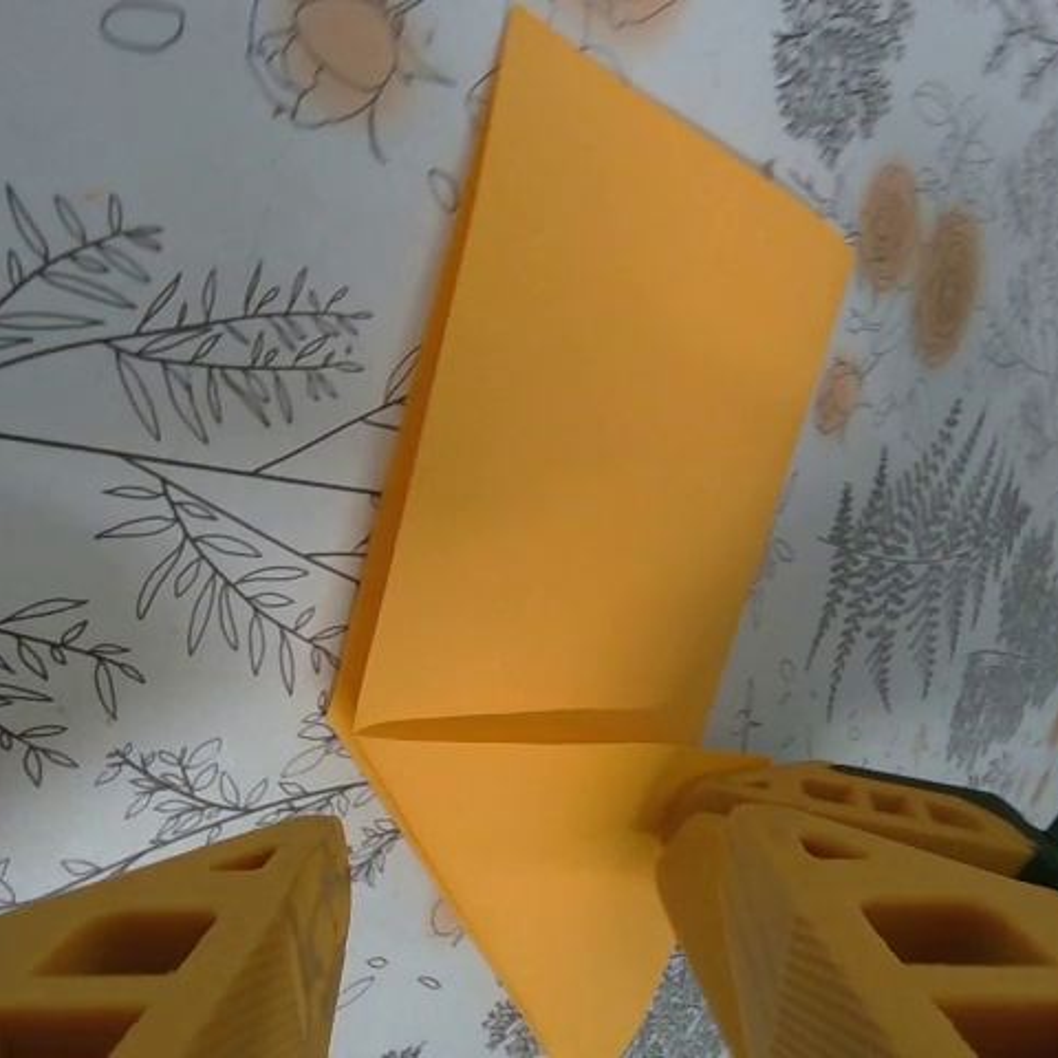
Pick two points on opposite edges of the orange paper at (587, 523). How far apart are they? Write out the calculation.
Real size ≈ 14.7 cm
Edge pixels: (478, 946), (690, 129)
Apparent size = √((690 - 478)² + (946 - 129)²) = 844 px
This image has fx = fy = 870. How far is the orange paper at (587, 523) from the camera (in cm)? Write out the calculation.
Depth = focal length × real size / apparent size = 870 × 14.7 / 844 = 15.2 cm
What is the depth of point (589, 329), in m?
0.136
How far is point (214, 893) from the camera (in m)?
0.073
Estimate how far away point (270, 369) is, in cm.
10.4
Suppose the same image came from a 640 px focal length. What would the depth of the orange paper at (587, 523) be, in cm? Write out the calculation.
Depth = focal length × real size / apparent size = 640 × 14.7 / 844 = 11.1 cm
